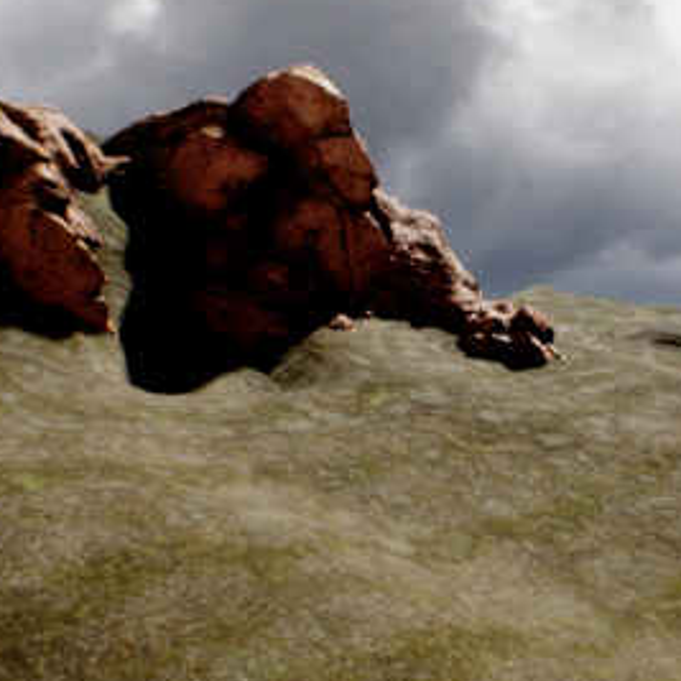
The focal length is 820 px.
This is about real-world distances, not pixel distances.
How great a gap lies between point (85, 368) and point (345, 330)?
8.14m

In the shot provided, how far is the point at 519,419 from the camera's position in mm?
19893

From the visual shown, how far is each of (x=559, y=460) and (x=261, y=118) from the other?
15.8 meters

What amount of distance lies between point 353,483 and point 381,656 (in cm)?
623

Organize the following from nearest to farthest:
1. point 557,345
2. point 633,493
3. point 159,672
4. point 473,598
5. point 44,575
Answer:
point 159,672
point 44,575
point 473,598
point 633,493
point 557,345

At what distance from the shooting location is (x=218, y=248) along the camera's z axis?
2621 cm

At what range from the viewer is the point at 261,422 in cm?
1854

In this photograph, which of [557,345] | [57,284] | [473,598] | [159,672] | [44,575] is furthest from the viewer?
[557,345]

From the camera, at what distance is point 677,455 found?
18.4 meters

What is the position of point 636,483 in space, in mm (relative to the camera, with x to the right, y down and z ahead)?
(6607, 3205, 17101)

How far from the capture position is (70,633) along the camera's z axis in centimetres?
1002

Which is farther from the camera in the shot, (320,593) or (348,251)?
(348,251)

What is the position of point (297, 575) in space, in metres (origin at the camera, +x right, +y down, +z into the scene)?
(-0.52, 3.28, 11.39)

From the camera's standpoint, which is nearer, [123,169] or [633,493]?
[633,493]

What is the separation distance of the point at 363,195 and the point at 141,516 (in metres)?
16.9

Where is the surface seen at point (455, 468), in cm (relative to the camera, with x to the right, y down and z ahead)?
(257, 281, 1742)

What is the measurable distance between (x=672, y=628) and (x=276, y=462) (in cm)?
804

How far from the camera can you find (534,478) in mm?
17195

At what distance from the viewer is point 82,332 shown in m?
20.1

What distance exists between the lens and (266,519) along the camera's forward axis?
12853 mm

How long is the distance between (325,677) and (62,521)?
15.5 feet

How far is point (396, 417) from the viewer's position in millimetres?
19684

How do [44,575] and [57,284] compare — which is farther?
[57,284]
